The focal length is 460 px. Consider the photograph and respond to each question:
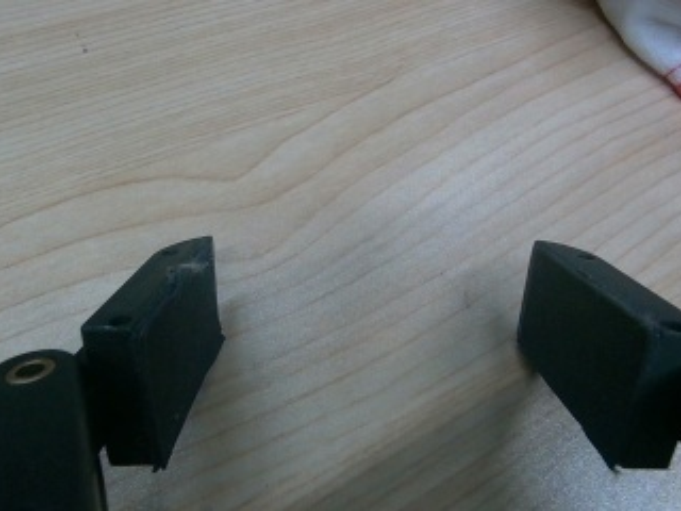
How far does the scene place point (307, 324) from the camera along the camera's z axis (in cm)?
10.5

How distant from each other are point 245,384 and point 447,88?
0.344ft

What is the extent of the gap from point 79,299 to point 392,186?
0.083 m

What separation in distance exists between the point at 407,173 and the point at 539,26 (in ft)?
0.263

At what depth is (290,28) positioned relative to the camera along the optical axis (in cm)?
15.4

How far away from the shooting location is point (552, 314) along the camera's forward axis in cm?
8.3

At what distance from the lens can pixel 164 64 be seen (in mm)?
144

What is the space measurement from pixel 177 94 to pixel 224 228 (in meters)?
0.051

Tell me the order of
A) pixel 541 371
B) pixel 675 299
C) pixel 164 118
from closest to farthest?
pixel 541 371
pixel 675 299
pixel 164 118

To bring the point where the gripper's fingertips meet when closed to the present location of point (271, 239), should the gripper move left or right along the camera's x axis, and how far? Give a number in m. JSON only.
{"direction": "left", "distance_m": 0.024}

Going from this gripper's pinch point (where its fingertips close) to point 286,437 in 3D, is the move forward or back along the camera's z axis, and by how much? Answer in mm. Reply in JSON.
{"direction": "back", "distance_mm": 20}

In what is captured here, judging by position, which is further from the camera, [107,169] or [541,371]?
[107,169]

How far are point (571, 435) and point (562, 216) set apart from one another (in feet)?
0.179

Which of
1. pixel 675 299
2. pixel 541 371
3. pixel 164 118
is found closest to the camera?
pixel 541 371

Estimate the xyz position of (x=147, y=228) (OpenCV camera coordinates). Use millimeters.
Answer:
(-49, -7, 116)

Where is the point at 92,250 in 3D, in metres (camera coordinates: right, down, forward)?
(-0.062, -0.001, 0.113)

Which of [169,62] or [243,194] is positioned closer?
[243,194]

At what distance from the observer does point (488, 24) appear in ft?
0.516

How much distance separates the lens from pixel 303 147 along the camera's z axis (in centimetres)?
13.0

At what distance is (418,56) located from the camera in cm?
14.9

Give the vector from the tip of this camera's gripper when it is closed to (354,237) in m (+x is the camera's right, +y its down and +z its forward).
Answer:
(-0.003, -0.012, 0.003)

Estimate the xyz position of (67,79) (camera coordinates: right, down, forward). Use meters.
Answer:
(-0.085, -0.055, 0.141)

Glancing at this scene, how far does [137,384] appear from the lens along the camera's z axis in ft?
0.200

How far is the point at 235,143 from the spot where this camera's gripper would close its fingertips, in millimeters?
56

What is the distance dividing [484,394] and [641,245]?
58 millimetres

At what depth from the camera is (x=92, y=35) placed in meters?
0.151
